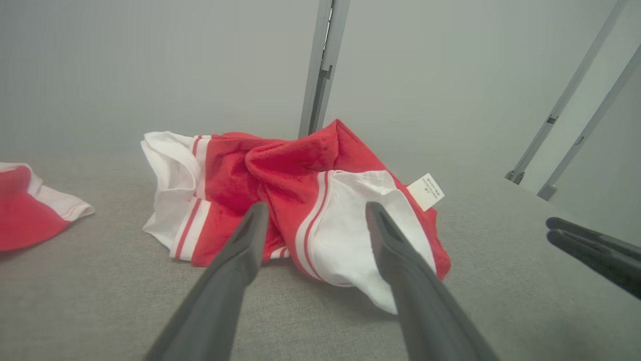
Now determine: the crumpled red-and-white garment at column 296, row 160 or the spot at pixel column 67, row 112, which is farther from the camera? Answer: the spot at pixel column 67, row 112
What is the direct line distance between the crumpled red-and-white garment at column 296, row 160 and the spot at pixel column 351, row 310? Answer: approx. 13.0cm
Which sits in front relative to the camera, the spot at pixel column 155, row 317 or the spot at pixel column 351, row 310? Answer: the spot at pixel column 155, row 317
